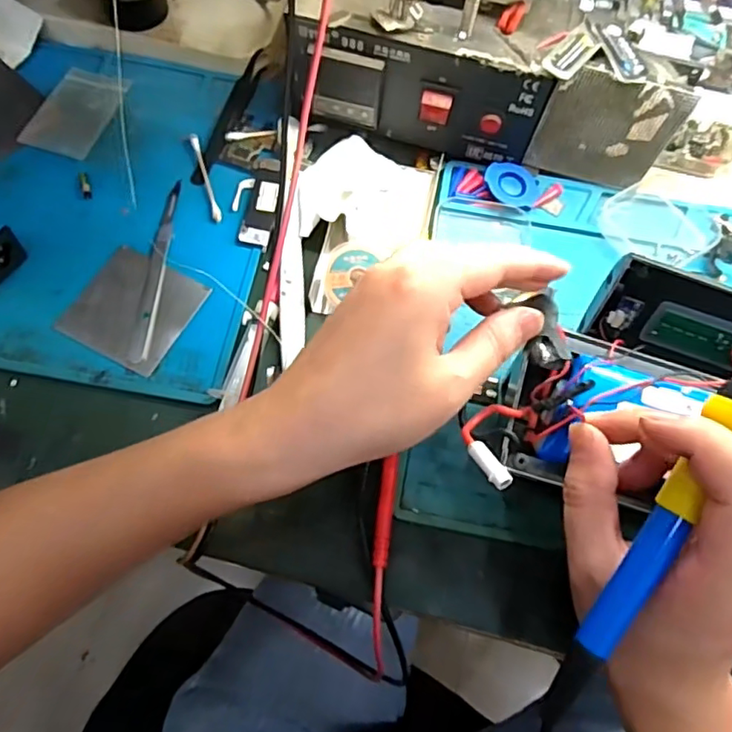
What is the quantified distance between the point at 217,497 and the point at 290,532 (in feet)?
0.293

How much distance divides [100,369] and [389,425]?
0.621 feet

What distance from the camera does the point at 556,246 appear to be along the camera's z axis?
37.7cm

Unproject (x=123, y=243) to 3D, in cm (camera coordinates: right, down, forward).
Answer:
(-15.2, -7.7, 36.6)

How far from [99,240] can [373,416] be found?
0.234m

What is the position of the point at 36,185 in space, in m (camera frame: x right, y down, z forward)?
(-0.213, -0.117, 0.375)

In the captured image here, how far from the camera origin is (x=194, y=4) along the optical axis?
42.9 cm

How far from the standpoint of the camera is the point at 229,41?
41.6 cm

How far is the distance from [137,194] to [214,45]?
0.424ft

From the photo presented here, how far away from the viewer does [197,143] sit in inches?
15.52

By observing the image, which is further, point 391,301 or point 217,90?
point 217,90

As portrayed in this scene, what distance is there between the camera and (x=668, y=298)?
31.4 centimetres

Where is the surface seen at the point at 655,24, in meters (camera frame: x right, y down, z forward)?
(0.233, -0.275, 0.468)

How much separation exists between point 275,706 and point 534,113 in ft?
1.620

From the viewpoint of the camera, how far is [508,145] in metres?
0.381

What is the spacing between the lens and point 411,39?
1.090 ft

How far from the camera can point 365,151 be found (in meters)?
0.395

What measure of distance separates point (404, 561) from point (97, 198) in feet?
0.969

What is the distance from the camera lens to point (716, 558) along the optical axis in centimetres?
19.6

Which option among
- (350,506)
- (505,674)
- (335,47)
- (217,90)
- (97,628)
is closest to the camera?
(350,506)

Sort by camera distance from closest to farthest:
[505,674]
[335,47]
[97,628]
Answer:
[335,47], [505,674], [97,628]

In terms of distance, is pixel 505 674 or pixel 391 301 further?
pixel 505 674

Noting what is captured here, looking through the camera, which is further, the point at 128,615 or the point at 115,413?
the point at 128,615
